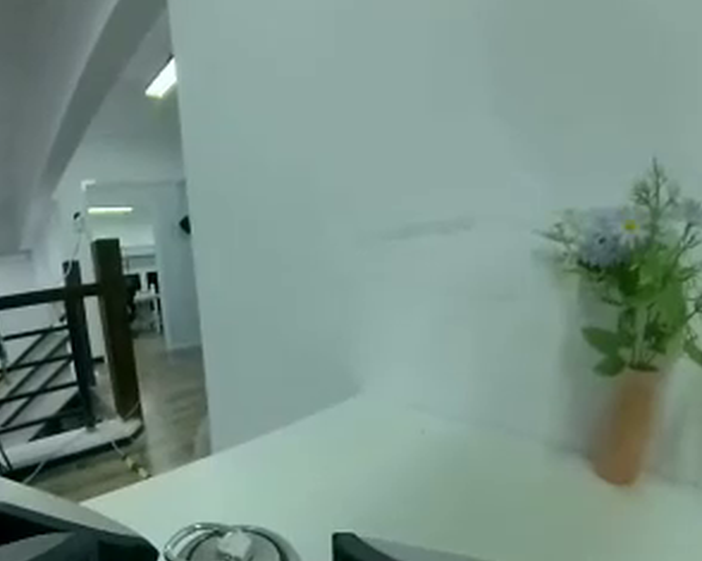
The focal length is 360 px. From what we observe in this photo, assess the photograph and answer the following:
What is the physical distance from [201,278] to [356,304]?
571mm

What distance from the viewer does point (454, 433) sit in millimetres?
508

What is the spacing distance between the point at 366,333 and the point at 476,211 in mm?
269

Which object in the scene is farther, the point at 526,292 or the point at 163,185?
the point at 163,185

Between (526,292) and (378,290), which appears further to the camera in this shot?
(378,290)

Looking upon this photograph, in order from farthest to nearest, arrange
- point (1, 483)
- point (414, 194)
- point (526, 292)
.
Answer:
point (414, 194)
point (526, 292)
point (1, 483)

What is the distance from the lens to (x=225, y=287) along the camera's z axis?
941 mm

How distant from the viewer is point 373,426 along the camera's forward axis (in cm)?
53.0

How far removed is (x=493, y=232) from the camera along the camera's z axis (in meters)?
0.53

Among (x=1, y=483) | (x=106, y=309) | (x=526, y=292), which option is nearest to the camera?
(x=1, y=483)

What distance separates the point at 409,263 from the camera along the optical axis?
23.86 inches

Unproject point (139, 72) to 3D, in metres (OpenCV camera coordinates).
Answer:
(-1.795, -2.110, 2.938)

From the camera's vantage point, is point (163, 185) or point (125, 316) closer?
point (125, 316)

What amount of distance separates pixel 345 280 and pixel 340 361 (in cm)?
15.5

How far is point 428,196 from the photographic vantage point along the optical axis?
580mm

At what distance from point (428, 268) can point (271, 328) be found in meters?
0.41

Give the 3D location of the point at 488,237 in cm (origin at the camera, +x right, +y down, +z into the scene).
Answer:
(18.8, -6.1, 52.9)

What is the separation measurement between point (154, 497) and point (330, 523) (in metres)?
0.19

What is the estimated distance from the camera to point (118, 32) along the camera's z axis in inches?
51.55

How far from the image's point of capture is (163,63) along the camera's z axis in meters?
2.96

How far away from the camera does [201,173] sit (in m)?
0.97

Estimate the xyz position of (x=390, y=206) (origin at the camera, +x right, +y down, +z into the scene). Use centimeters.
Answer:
(6.5, -11.9, 62.2)

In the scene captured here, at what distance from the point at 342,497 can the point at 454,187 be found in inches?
17.24
